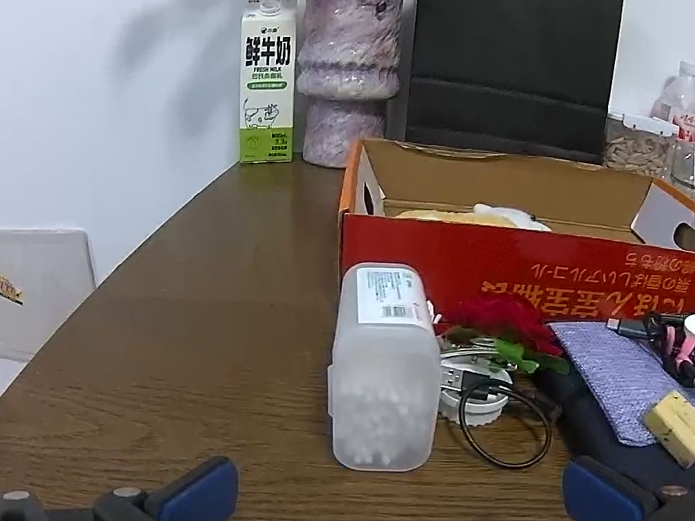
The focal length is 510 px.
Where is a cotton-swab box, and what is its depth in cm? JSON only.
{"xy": [382, 366], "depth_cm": 19.9}
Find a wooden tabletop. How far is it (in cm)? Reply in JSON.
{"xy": [144, 357], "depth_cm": 27.8}
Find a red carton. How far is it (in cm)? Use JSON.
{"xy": [544, 265], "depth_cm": 30.9}
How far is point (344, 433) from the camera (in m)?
0.21
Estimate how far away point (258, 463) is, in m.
0.22
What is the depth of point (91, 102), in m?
0.69
